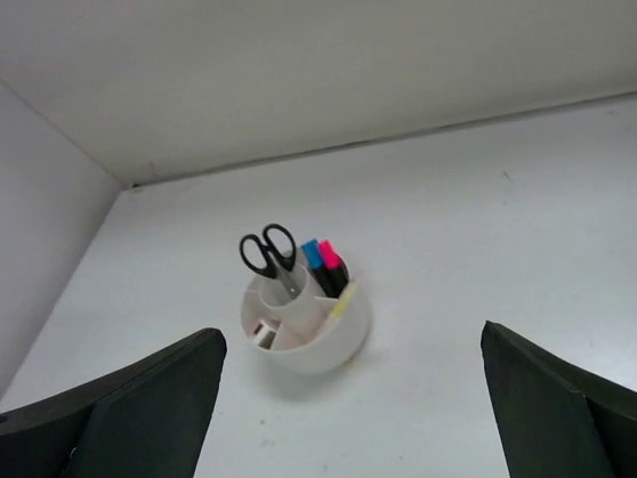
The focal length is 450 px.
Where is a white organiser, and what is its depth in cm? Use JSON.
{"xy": [323, 330], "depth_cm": 51.4}
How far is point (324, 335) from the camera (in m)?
0.502
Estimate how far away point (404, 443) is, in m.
0.495
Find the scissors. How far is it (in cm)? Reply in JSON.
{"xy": [280, 273], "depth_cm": 53.4}
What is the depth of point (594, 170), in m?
0.608
